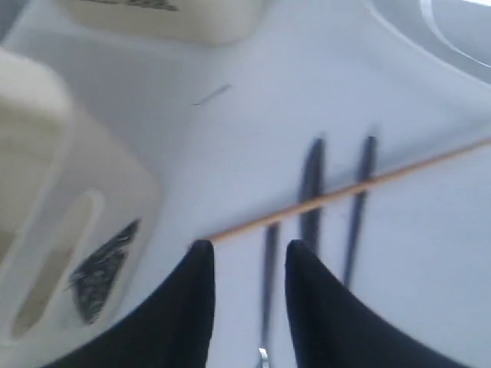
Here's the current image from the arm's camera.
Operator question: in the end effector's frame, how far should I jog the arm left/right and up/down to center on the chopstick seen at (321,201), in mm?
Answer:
right: 58 mm, down: 55 mm
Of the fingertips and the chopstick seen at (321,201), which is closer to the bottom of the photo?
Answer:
the fingertips
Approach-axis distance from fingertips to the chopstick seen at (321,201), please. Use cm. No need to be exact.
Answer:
roughly 16 cm
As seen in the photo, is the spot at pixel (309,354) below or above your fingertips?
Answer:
below
